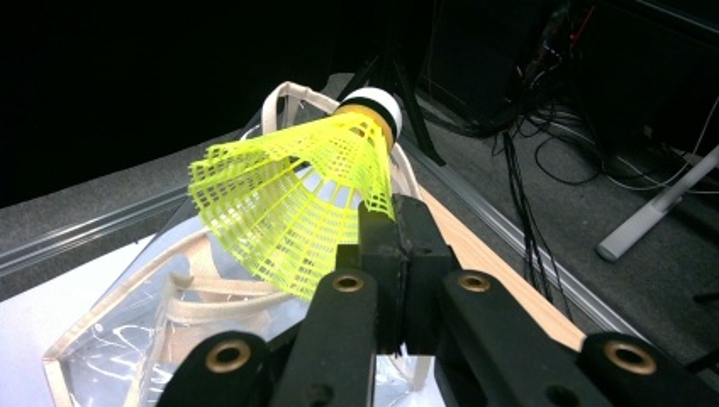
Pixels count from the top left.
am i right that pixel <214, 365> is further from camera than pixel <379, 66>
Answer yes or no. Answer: No.
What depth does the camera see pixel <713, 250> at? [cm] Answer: 129
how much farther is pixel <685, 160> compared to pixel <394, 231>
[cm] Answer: 138
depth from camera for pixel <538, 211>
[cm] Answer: 135
